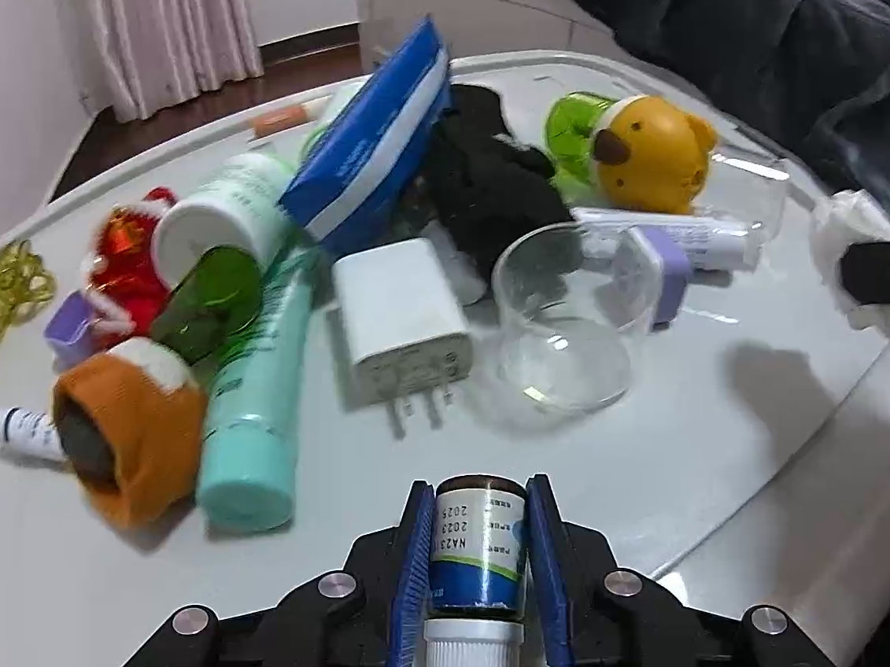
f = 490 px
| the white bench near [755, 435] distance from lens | 15cm. |
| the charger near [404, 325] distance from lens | 15cm. |
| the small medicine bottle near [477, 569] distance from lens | 10cm. |
